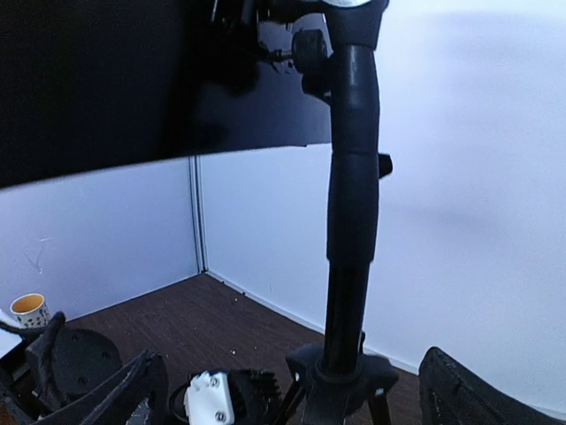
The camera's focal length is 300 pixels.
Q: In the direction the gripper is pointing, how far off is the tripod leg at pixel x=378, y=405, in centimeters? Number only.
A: 2.9
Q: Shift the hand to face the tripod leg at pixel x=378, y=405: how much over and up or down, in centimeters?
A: 5.4 to the right; 8.3 down
